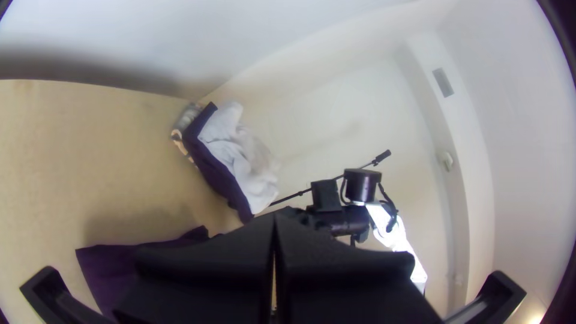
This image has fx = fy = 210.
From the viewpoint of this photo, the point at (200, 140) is 435 mm away.
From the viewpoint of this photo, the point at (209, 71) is 788 mm away.
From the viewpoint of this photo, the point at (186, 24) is 451 mm away.
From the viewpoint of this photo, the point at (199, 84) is 841 mm away.
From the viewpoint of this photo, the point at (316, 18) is 684 mm away.
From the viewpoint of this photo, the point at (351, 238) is 360 mm away.
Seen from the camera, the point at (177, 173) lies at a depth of 417 mm.
